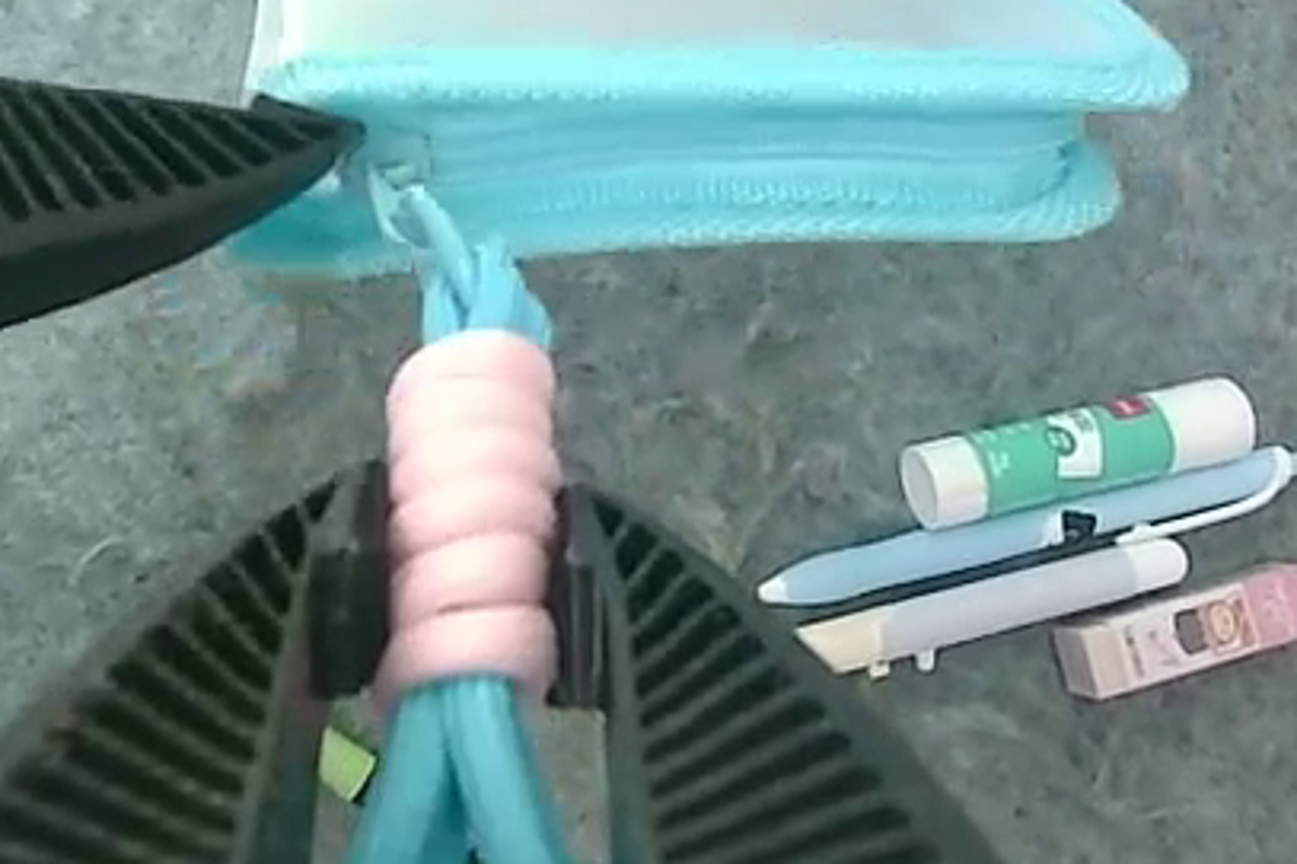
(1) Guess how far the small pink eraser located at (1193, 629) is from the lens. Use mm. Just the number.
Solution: 332
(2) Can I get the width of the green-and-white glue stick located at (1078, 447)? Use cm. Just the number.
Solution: 1.8
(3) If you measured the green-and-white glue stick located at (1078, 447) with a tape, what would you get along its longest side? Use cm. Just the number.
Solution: 8.6
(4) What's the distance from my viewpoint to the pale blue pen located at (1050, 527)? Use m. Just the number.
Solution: 0.337
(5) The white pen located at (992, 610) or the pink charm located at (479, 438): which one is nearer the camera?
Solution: pink charm
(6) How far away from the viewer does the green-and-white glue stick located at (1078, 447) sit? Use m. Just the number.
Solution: 0.335
